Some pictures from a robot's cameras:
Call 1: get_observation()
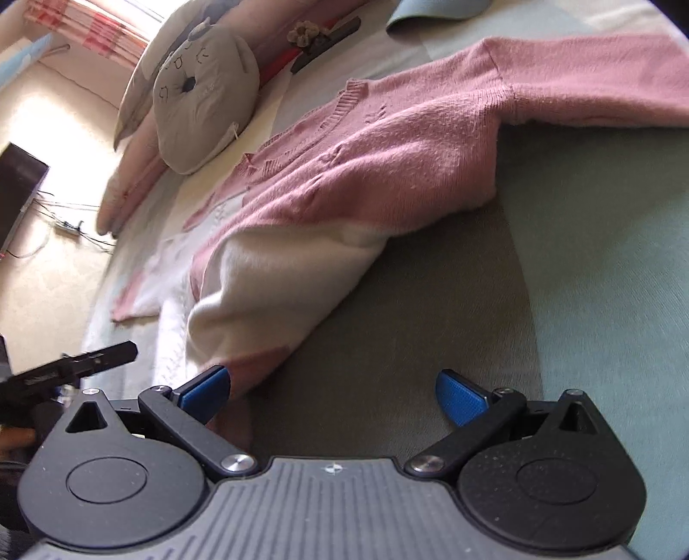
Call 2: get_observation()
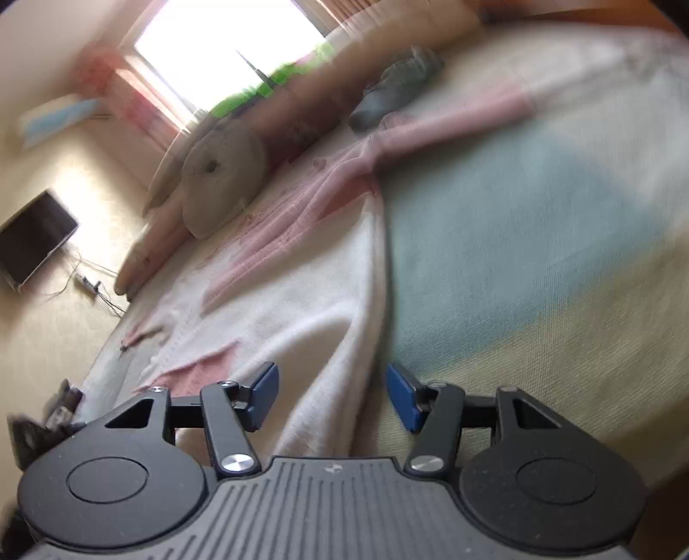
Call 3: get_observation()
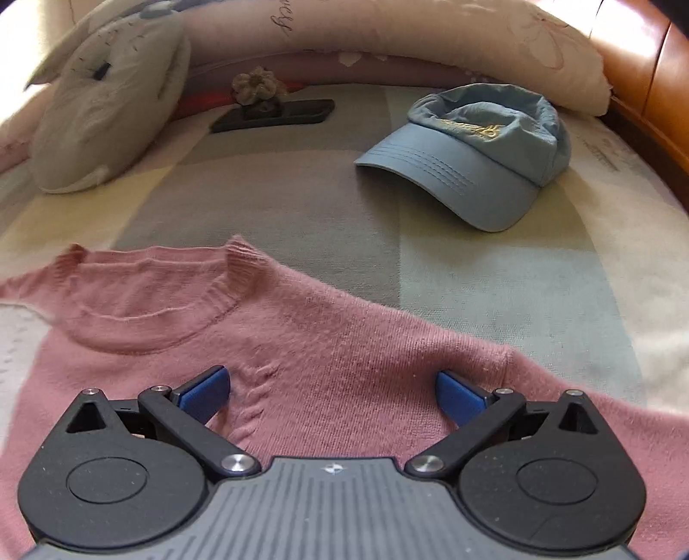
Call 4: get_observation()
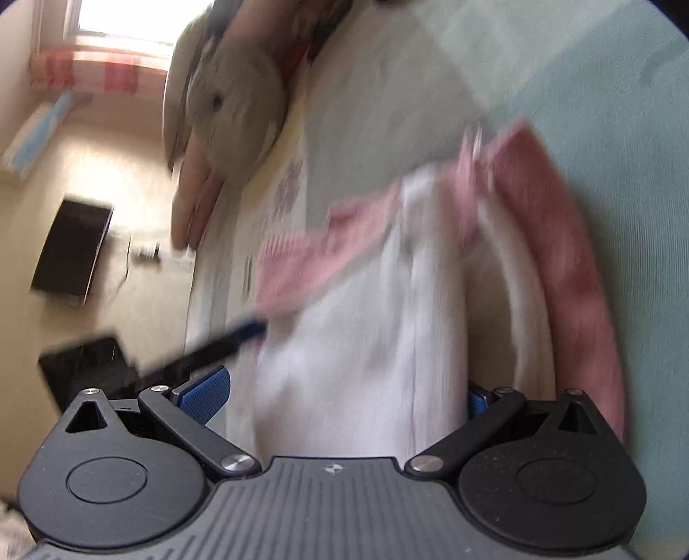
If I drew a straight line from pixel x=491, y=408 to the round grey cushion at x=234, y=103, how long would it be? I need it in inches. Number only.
27.0
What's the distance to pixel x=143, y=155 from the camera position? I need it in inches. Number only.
84.5
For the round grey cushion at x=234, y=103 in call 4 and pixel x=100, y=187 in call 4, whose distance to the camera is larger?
pixel x=100, y=187 in call 4
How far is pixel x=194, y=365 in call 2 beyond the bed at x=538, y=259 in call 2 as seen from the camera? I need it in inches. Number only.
7.1
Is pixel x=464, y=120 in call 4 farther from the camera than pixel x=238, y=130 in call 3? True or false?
false
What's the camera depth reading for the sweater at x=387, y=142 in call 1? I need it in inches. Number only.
6.5
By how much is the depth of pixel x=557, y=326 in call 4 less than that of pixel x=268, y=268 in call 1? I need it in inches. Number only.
3.1
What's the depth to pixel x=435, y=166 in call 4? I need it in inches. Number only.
7.5
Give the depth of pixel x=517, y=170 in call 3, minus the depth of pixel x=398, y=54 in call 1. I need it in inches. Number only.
-2.8
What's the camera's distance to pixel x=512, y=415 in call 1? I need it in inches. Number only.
2.8
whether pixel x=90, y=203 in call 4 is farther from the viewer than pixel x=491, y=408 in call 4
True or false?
true
